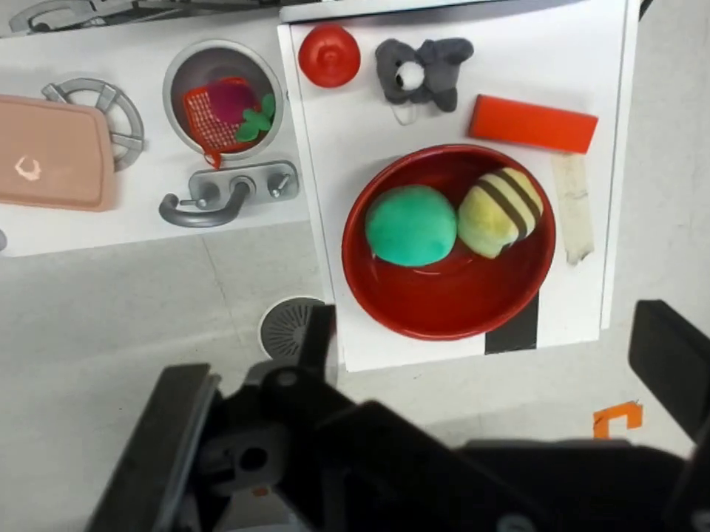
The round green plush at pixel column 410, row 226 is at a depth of 0.382 m.
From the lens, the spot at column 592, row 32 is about 0.382 m away.
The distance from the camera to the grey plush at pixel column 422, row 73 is 0.356 m.
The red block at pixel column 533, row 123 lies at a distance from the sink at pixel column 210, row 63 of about 0.520 m.
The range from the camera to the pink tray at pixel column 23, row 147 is 0.765 m.
